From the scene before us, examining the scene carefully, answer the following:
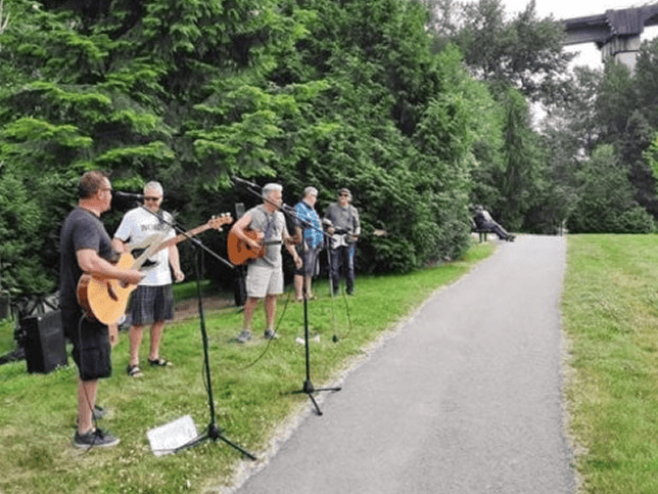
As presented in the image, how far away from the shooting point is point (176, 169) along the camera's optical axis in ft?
31.3

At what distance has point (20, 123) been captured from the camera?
773 centimetres

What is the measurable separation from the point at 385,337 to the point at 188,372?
10.1 feet

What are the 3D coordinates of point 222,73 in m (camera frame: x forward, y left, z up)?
(10.16, 1.84, 2.99)

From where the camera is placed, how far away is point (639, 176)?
46.9 meters

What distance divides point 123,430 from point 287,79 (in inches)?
456

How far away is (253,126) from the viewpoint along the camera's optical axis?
912 cm

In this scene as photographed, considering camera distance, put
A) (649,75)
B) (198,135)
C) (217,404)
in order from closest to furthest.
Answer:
(217,404)
(198,135)
(649,75)

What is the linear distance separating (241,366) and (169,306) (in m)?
1.09

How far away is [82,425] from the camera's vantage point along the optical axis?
4.84 m

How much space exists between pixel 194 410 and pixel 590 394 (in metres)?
3.88

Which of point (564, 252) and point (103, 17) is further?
point (564, 252)

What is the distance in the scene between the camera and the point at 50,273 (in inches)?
756

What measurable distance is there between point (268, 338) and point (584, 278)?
324 inches

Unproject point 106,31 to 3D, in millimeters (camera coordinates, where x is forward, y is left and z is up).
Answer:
(9494, 3583, 3475)

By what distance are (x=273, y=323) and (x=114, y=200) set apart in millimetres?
5327

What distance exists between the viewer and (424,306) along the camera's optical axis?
1071 cm

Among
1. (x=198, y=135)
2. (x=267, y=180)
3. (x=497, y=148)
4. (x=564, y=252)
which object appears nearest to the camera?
(x=198, y=135)

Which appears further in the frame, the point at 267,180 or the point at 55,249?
the point at 55,249

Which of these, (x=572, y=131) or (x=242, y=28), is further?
(x=572, y=131)

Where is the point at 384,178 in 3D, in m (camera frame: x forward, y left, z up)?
(14.12, -1.33, 1.64)

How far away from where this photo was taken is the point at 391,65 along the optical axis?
53.6 ft

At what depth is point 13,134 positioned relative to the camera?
313 inches
